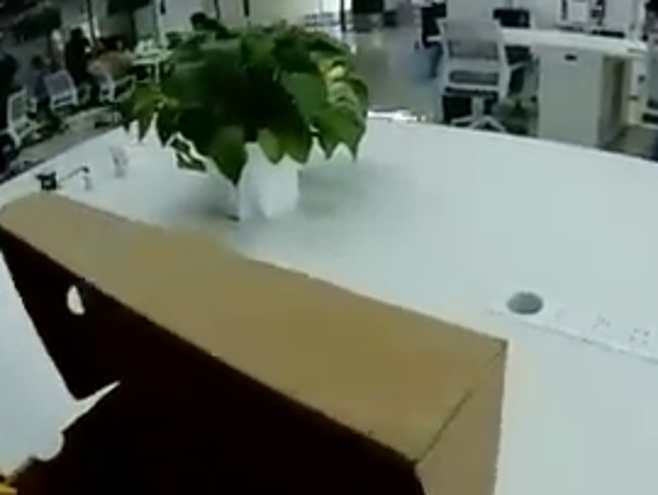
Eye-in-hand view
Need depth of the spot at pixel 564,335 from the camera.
460 mm
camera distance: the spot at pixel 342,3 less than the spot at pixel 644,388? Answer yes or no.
No
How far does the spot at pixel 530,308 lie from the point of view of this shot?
509 mm
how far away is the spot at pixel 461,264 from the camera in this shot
606 mm
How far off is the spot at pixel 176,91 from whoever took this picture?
692 mm
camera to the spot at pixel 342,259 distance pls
655 mm
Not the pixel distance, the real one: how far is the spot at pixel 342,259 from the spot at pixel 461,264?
151 mm
